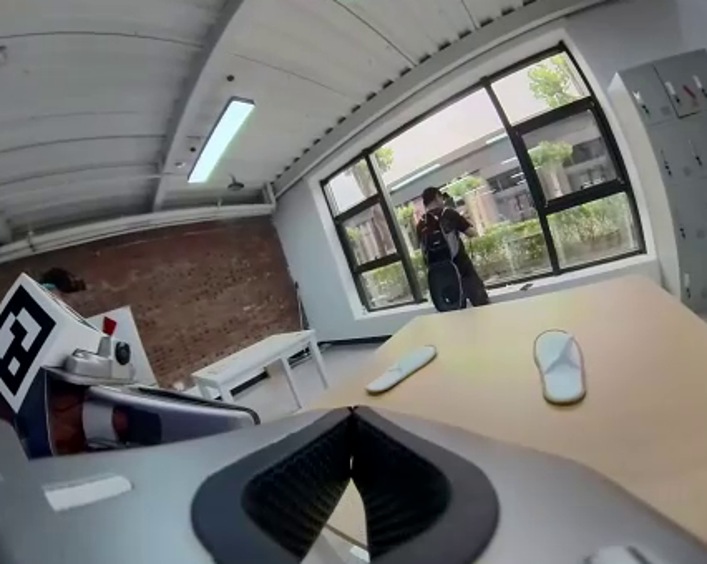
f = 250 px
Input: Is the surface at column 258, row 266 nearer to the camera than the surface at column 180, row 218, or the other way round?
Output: the surface at column 180, row 218
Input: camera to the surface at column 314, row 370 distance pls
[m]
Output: approximately 3.06 metres
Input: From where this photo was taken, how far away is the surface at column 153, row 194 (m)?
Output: approximately 2.49 metres
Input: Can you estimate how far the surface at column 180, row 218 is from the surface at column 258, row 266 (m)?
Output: approximately 1.38 metres
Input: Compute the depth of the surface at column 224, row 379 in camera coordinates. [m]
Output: approximately 1.25 metres
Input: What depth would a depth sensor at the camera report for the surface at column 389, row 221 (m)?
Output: approximately 3.06 metres
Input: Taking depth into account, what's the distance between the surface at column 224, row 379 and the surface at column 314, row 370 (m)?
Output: approximately 1.92 metres
